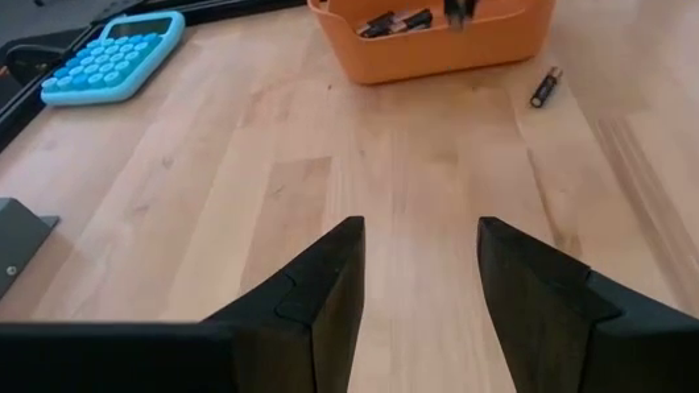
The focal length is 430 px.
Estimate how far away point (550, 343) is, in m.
0.07
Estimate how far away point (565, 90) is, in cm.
32.9
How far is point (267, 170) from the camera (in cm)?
32.7
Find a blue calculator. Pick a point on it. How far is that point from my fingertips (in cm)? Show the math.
Where the fingertips would meet: pixel (431, 235), depth ≈ 11.0 cm
Blue calculator: pixel (102, 77), depth ≈ 43.1 cm
Ahead = object depth - fingertip depth = 43.1 - 11.0 = 32.1 cm
Right of the fingertips ≈ -30.5 cm
Down from the fingertips ≈ -10.4 cm
Total distance = √(ahead² + right² + down²) = √(32.1² + (-30.5)² + (-10.4)²) = 45.5 cm
